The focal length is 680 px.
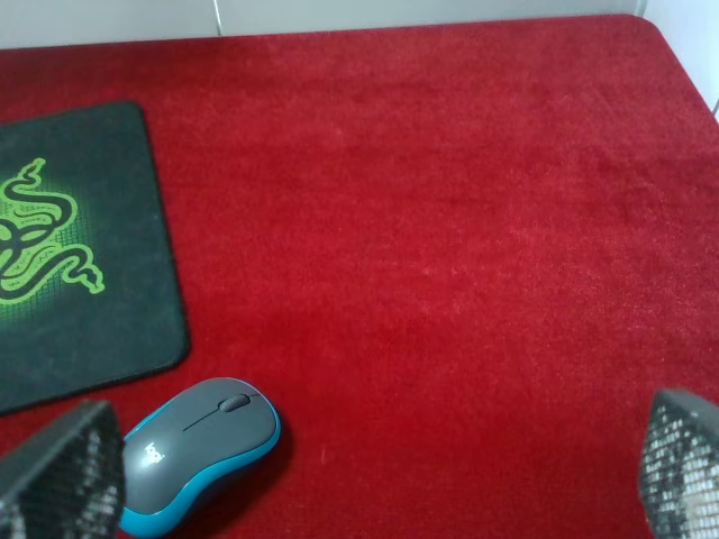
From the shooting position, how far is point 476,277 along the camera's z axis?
455 millimetres

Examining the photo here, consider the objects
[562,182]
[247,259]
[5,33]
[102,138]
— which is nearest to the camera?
[247,259]

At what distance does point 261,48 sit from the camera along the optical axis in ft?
2.07

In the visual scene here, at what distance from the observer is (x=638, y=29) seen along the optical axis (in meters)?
0.64

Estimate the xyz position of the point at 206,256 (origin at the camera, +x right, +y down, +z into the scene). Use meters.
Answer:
(-0.107, -0.009, 0.473)

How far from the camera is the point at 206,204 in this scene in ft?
1.65

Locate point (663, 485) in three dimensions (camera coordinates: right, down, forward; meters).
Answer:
(0.055, 0.039, 0.126)

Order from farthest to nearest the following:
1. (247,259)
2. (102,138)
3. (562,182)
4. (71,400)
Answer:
(102,138) > (562,182) > (247,259) > (71,400)

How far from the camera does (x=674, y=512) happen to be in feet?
0.40

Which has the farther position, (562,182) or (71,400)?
(562,182)

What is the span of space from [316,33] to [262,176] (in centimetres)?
19.9

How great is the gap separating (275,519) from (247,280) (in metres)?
0.16

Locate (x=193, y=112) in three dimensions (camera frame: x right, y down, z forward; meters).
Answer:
(-0.140, -0.131, 0.574)

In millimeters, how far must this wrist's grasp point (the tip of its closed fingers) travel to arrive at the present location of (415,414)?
279

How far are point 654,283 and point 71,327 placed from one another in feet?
1.23

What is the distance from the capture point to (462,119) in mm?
560

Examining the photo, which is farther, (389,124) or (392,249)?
(389,124)

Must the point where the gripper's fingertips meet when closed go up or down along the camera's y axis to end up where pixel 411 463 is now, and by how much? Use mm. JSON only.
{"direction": "down", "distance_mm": 76}

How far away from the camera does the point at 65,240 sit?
0.48m

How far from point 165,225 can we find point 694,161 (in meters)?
0.40

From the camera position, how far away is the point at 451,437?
15.11 inches

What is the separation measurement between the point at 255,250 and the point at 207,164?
0.10 meters

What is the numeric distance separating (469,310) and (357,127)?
199 mm

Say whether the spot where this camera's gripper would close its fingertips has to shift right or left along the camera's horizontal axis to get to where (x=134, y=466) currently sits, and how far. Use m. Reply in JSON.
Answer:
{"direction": "left", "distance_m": 0.114}

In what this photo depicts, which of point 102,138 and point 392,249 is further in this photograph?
point 102,138

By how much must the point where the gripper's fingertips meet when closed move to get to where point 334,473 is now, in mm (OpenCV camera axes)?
(-17, 81, 252)

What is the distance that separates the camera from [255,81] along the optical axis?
60.0 centimetres
